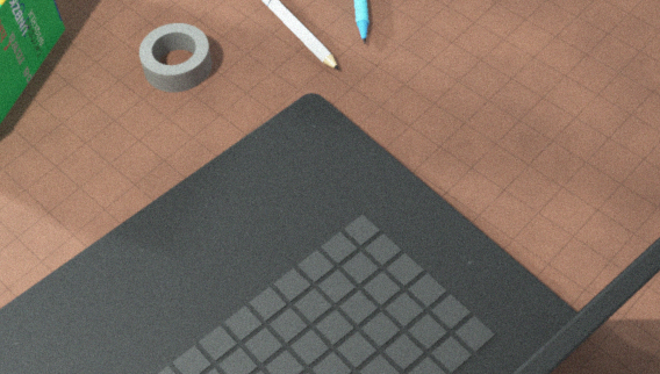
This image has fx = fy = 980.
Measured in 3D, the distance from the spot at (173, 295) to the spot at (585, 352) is 24 cm.
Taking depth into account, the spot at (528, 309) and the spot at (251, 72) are 26 cm apart.
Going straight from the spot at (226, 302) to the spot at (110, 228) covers 10 cm.
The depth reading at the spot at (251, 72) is 70 cm.
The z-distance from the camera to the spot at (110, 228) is 63 cm.
